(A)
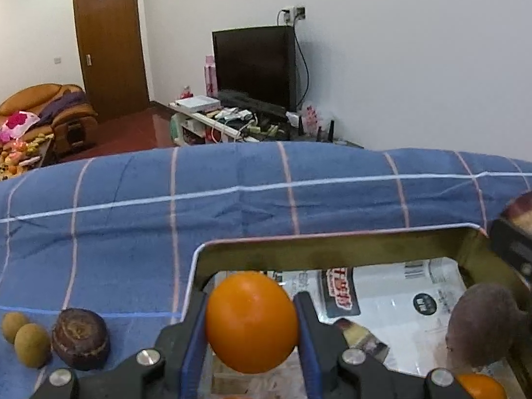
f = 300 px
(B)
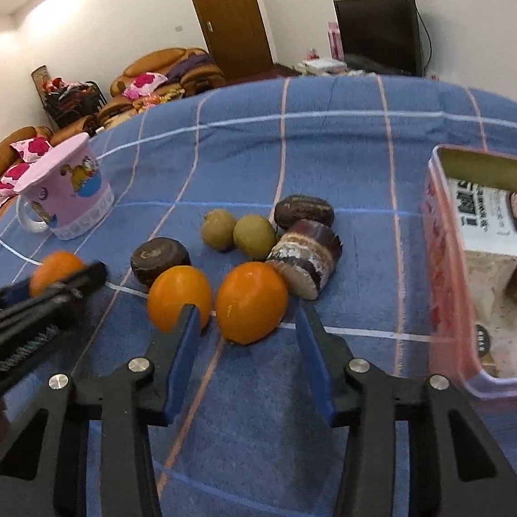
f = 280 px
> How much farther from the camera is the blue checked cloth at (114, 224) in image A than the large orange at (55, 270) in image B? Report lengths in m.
0.075 meters
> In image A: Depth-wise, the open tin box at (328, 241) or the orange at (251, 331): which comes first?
the orange
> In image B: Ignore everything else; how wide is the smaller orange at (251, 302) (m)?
approximately 0.034 meters
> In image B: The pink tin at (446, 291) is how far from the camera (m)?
approximately 0.098 meters
